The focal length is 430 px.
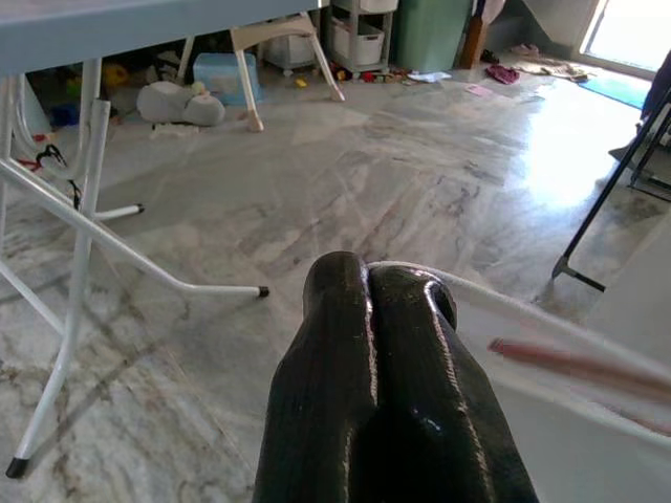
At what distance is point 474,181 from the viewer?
162.5 centimetres

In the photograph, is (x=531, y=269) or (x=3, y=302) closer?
(x=3, y=302)

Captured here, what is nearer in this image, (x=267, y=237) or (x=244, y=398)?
(x=244, y=398)

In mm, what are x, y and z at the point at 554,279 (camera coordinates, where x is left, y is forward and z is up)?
(-627, 1256, -87)

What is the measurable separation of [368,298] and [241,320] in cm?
102.6

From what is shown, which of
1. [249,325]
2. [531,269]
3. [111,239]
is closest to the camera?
[111,239]

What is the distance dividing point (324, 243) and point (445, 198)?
510mm

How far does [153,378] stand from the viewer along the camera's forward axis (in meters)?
0.930

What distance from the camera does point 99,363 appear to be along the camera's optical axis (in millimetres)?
950

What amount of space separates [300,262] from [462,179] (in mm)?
772

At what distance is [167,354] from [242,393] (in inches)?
8.18

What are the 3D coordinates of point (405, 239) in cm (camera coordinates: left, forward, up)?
(-20.1, 133.4, 3.2)

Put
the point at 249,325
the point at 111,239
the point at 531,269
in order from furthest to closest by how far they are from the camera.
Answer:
the point at 531,269 > the point at 249,325 > the point at 111,239

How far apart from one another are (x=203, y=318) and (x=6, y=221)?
2.454ft

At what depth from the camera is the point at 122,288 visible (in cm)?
111.2

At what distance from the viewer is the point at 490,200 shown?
1539mm

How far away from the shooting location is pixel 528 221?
57.60 inches

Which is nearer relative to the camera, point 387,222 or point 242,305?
point 242,305

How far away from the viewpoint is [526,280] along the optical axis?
4.075 feet

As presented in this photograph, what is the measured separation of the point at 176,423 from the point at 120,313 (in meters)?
0.346

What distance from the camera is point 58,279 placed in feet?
3.689

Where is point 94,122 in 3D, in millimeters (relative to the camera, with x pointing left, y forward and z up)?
(405, 701, 210)

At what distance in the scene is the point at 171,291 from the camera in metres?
1.117
